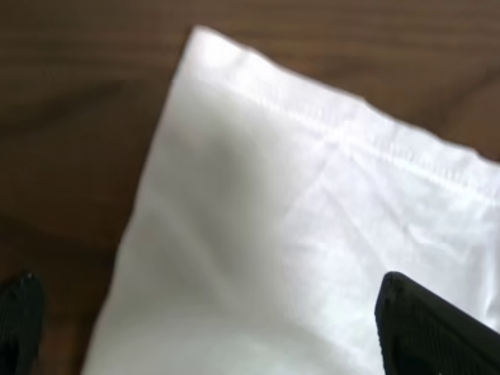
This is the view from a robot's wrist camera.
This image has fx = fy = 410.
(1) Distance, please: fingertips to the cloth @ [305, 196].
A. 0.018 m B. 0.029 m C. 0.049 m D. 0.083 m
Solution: D
